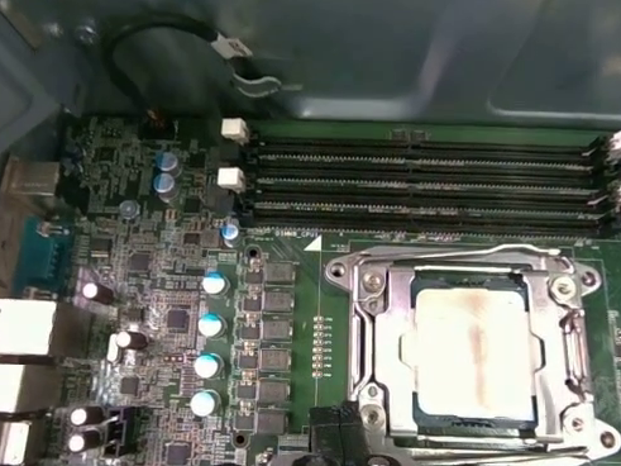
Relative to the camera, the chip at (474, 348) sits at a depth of 17 cm.
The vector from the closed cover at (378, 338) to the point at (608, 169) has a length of 11 cm.
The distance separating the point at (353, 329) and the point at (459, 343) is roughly 4 cm.
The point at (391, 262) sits 19 cm from the camera.
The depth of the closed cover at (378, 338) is 18 cm.
